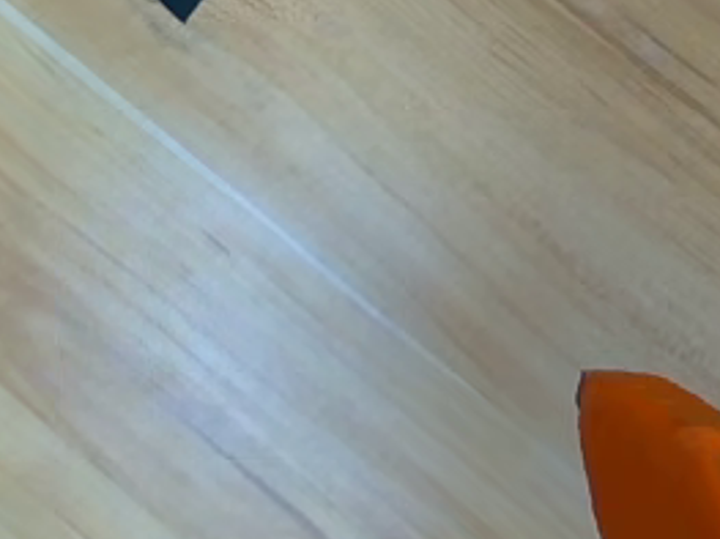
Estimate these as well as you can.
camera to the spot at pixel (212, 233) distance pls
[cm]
31.2 centimetres.
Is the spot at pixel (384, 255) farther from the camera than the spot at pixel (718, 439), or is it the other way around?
The spot at pixel (384, 255).
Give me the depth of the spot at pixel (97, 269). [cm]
31.5 centimetres.
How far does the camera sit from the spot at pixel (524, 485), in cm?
31.0 centimetres.
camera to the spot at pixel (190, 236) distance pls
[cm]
31.3 centimetres.
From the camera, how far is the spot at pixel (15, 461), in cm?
31.9 centimetres.
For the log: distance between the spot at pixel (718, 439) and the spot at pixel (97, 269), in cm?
22.3 centimetres.
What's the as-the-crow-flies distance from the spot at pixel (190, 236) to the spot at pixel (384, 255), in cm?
5.7 centimetres.
